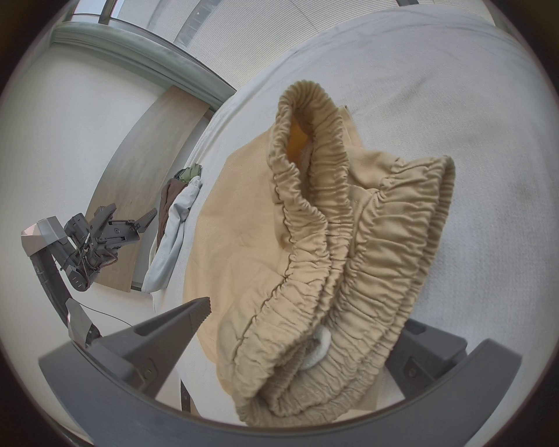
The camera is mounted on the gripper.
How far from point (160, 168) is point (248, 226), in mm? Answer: ~1042 millimeters.
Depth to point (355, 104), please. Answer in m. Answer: ~0.125 meters.
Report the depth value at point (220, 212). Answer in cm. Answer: ~18.5 centimeters.
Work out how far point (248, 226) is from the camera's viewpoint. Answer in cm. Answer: ~15.5 centimeters.
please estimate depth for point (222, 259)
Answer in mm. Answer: ~167 millimeters.
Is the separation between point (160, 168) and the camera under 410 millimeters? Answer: Nope.
